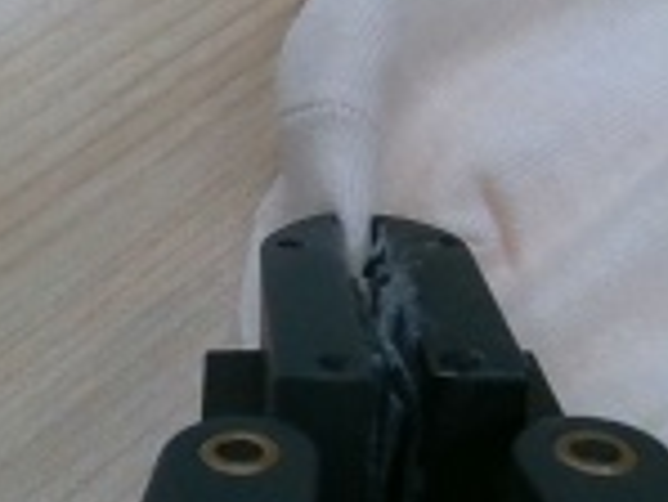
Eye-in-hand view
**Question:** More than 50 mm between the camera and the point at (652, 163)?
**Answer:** Yes

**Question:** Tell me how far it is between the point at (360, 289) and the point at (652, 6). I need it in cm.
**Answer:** Looks like 6.1 cm.

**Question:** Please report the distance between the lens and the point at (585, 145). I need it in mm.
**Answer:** I'd estimate 115 mm.

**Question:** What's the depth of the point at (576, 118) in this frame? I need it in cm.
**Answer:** Approximately 11.7 cm.

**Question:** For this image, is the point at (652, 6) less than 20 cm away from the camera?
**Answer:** Yes

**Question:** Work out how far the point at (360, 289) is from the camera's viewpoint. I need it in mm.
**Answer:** The depth is 97 mm.

